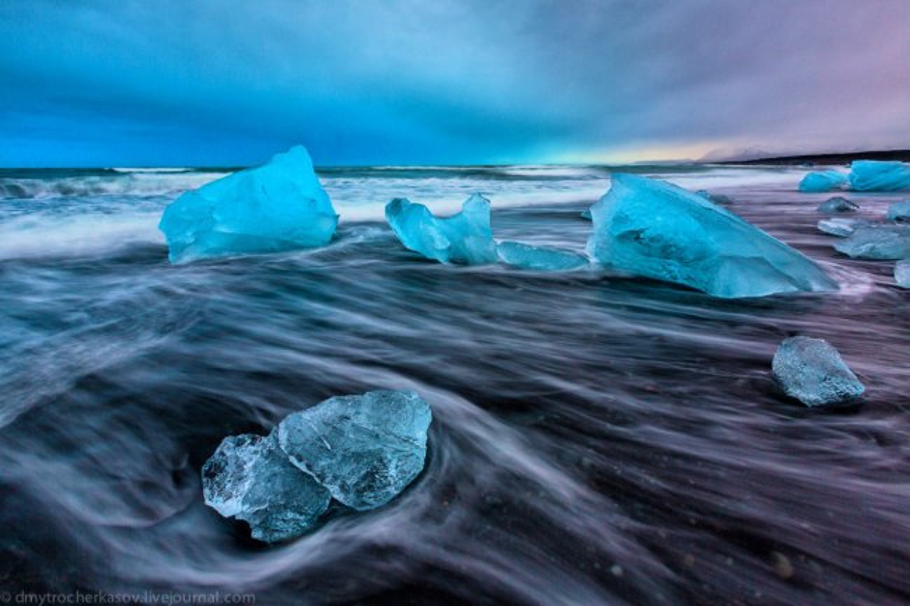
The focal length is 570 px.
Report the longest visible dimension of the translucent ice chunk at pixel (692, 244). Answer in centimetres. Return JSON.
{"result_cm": 170.0}

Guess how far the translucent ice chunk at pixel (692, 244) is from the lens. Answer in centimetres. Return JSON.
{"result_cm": 371.5}

